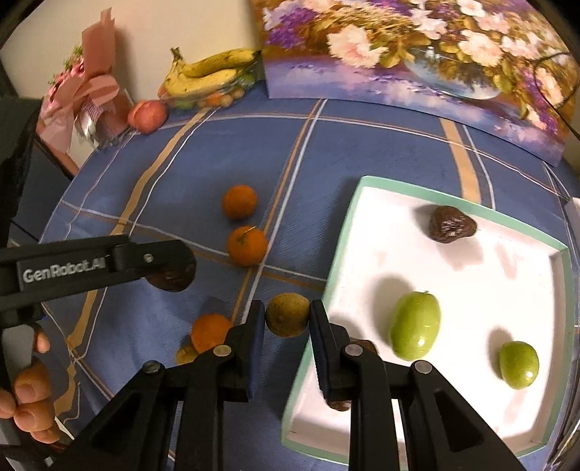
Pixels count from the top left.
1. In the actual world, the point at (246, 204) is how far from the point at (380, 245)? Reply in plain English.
It's about 129 millimeters.
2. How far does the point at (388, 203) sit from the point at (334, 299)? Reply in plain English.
Roughly 106 millimeters in a straight line.
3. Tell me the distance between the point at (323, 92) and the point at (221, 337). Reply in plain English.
roughly 360 millimeters
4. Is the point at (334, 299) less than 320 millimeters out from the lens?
Yes
